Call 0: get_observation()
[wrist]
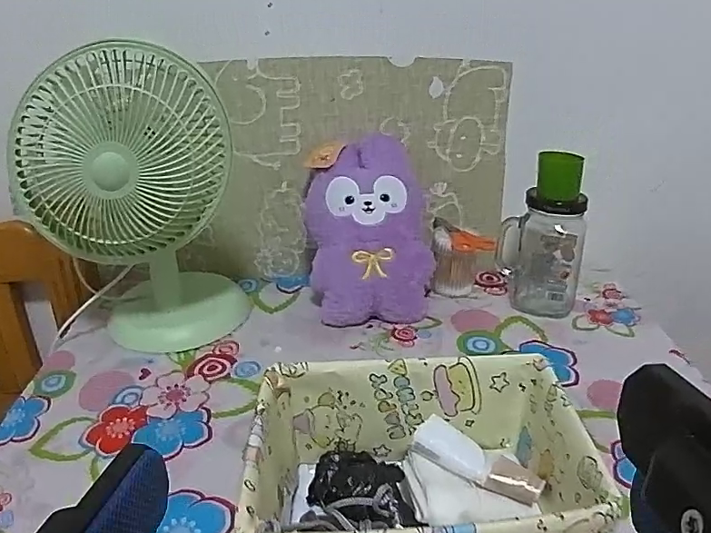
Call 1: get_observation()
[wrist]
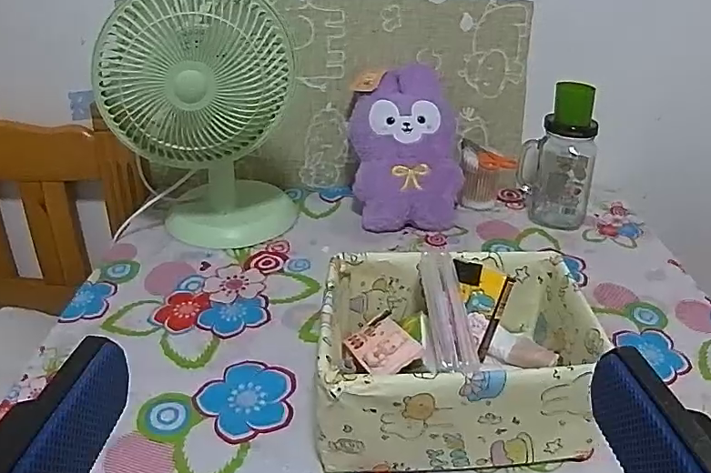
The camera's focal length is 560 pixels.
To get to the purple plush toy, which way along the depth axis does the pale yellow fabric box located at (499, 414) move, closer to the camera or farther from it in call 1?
farther

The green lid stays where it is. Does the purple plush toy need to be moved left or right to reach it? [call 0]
right

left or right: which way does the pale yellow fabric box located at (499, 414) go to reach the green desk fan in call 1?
left

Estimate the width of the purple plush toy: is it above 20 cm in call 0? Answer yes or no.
no

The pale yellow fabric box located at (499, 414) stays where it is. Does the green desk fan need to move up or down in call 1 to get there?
down

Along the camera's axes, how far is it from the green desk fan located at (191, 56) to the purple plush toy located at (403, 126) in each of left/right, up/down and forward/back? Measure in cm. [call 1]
right: 22.3 / down: 5.6 / forward: 16.6

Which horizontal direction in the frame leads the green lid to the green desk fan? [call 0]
left

